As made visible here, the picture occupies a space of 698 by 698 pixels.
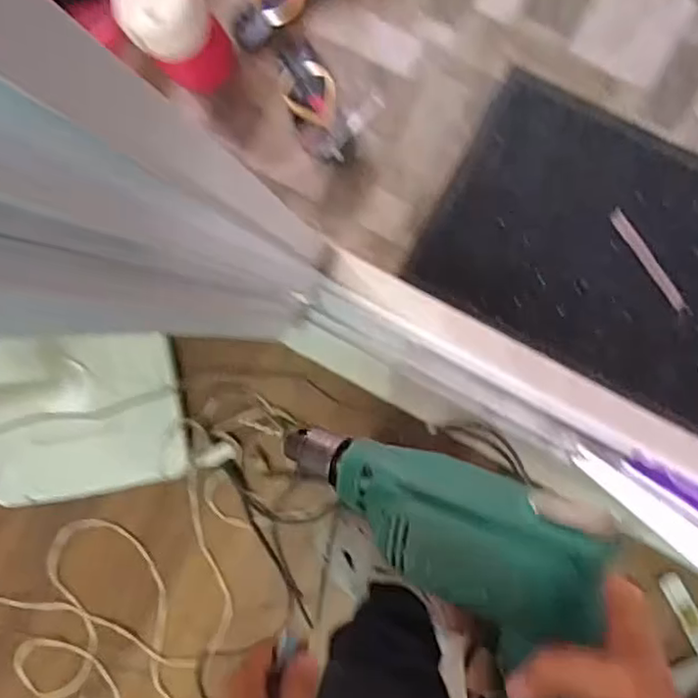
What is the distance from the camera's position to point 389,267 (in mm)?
1127

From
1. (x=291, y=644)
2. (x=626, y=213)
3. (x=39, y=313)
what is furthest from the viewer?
(x=626, y=213)

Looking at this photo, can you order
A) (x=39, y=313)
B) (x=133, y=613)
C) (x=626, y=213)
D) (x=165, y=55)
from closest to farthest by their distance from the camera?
1. (x=39, y=313)
2. (x=165, y=55)
3. (x=626, y=213)
4. (x=133, y=613)

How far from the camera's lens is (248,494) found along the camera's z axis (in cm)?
114.1

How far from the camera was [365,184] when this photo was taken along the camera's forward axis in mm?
1129

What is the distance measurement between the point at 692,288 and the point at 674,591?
1.654 feet

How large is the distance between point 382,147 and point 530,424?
1.739 feet

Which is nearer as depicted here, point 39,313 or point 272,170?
point 39,313

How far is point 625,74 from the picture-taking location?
107.5cm

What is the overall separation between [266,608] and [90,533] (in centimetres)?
35.9

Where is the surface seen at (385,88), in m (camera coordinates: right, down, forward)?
(0.062, -0.440, 1.086)

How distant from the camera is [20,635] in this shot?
120.4 centimetres

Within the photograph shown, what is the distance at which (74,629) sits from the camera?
119.9cm

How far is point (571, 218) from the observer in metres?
1.06

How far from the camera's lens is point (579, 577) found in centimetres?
29.7

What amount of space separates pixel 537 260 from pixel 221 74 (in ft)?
2.08

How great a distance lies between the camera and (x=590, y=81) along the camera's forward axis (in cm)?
107.7

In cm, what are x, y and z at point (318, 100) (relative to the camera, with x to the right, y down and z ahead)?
(-5.3, -43.0, 111.1)

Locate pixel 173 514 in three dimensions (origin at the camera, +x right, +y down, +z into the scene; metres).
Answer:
(-0.322, 0.302, 1.175)

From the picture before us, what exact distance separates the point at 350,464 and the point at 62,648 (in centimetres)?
111.2

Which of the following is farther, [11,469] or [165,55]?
[11,469]

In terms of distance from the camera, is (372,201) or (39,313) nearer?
(39,313)

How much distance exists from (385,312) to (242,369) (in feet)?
0.92
